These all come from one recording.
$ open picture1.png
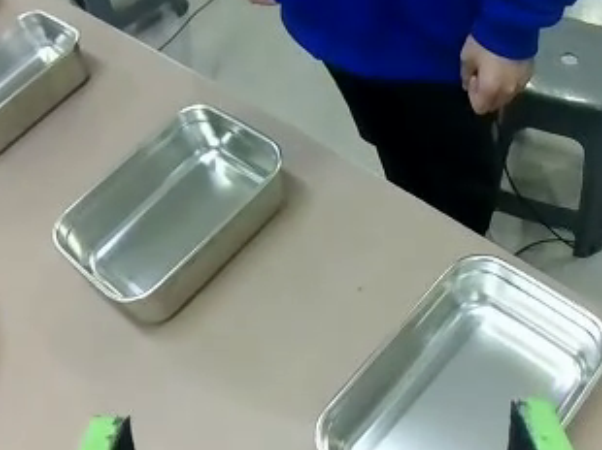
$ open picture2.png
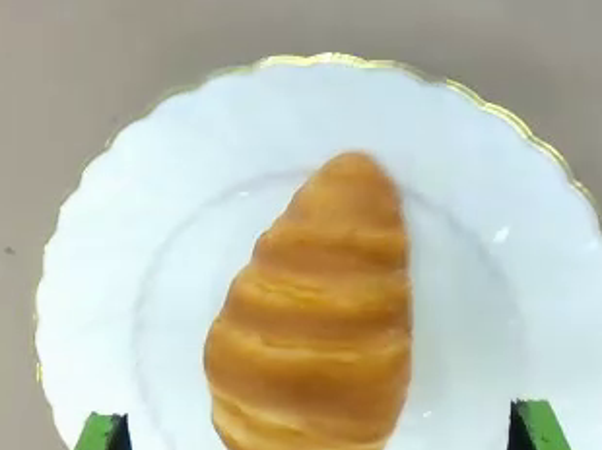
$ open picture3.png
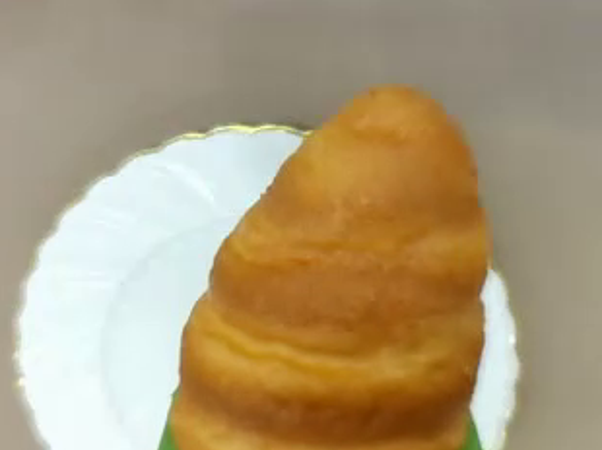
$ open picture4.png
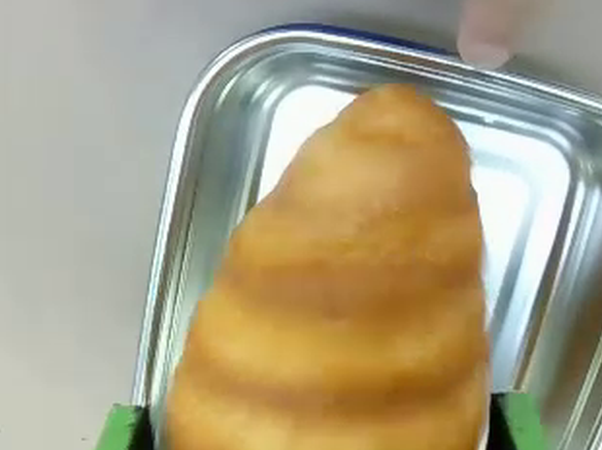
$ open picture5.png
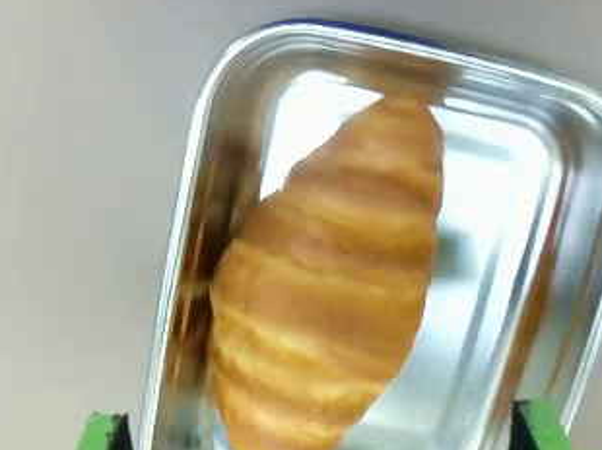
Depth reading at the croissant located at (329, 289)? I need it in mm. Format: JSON {"estimate_mm": 202}
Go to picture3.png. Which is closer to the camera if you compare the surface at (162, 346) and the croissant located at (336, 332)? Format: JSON {"estimate": "croissant located at (336, 332)"}
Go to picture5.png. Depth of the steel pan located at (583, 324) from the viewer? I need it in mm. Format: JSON {"estimate_mm": 207}
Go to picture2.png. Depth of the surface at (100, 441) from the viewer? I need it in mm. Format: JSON {"estimate_mm": 123}
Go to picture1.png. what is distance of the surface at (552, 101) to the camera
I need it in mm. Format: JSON {"estimate_mm": 1181}
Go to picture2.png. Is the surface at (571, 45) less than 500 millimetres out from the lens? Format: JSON {"estimate": true}
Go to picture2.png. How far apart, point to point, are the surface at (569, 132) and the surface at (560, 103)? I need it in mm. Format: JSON {"estimate_mm": 10}
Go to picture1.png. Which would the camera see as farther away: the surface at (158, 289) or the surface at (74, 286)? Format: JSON {"estimate": "surface at (74, 286)"}
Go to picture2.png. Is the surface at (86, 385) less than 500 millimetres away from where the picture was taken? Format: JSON {"estimate": true}
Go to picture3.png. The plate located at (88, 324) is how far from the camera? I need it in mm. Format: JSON {"estimate_mm": 256}
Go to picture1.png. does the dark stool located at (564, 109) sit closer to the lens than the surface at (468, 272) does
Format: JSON {"estimate": false}
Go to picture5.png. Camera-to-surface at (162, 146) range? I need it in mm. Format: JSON {"estimate_mm": 250}
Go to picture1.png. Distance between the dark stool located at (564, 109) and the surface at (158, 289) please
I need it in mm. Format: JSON {"estimate_mm": 899}
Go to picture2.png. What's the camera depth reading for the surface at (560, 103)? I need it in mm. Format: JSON {"estimate_mm": 212}
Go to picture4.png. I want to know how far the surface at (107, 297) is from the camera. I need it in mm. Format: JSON {"estimate_mm": 242}
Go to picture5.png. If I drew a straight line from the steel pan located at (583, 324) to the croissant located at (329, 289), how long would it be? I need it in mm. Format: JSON {"estimate_mm": 81}
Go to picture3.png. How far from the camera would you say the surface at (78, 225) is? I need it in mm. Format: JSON {"estimate_mm": 243}
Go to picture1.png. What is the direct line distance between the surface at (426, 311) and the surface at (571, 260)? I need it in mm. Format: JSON {"estimate_mm": 1073}
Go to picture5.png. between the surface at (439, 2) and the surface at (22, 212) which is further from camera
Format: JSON {"estimate": "surface at (22, 212)"}
